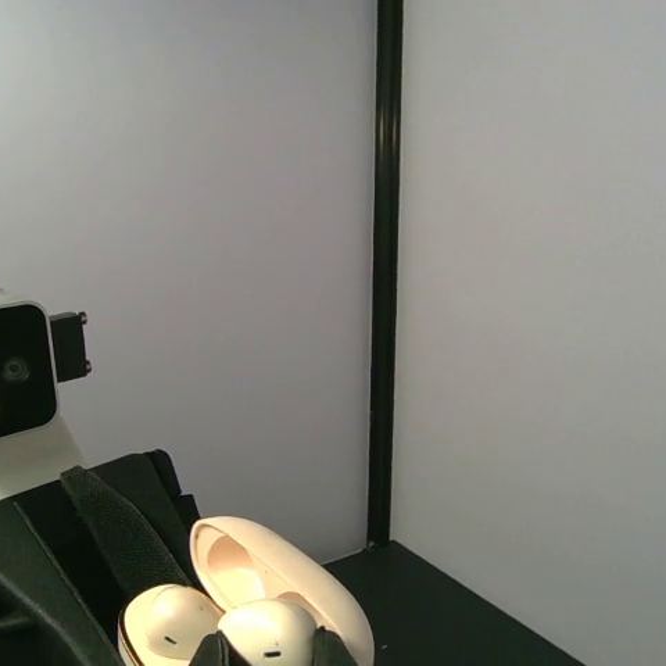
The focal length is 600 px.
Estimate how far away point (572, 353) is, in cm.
70.0
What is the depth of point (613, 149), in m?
0.632
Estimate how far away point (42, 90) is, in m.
0.700
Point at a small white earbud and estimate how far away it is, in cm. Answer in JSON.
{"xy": [267, 627], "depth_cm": 10.6}
